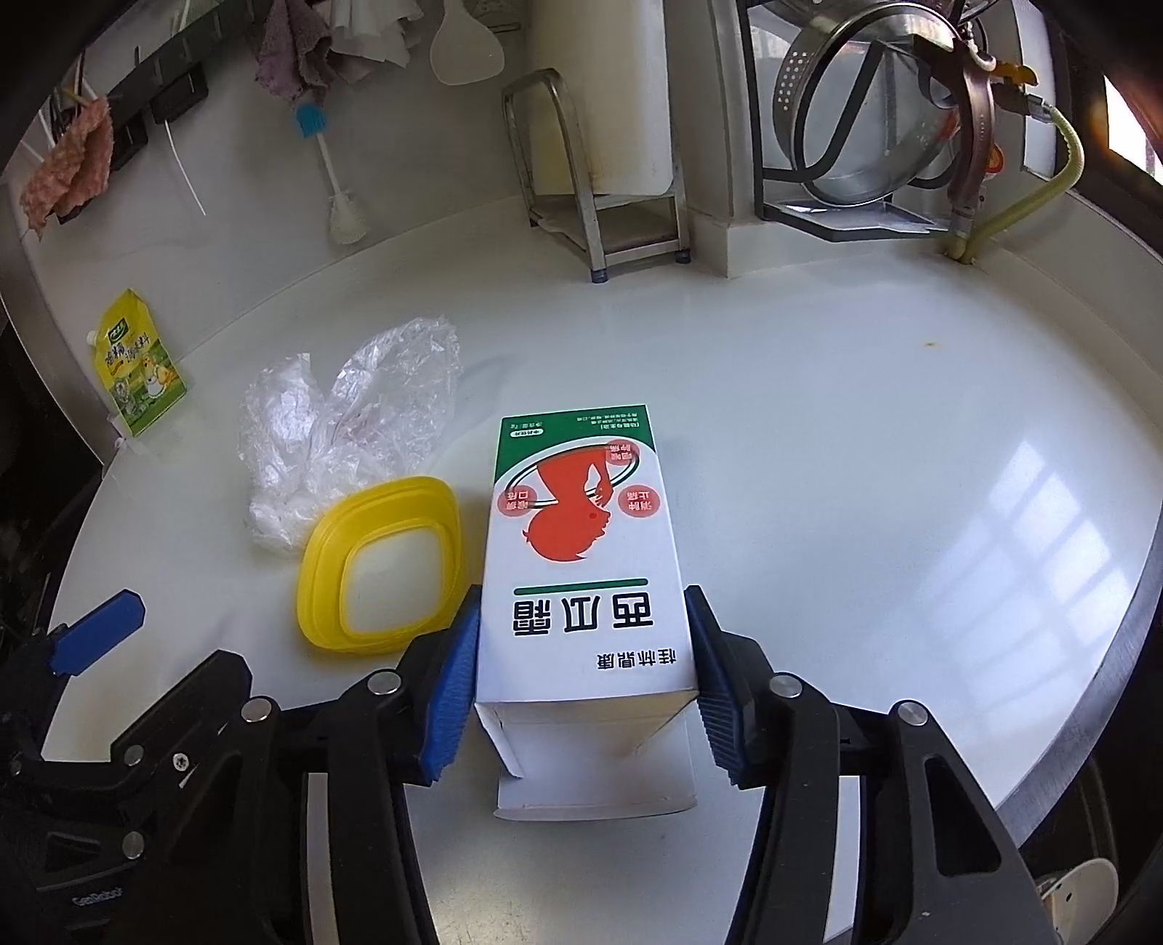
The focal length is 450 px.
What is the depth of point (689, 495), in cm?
16.9
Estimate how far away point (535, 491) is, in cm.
13.0
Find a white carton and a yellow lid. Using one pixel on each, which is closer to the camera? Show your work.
White carton: at (587, 664), depth ≈ 9.5 cm
Yellow lid: at (397, 507), depth ≈ 17.5 cm
Depths: 9.5 < 17.5
Closer: white carton
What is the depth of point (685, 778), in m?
0.101
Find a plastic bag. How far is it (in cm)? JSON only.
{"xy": [312, 448], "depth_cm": 16.7}
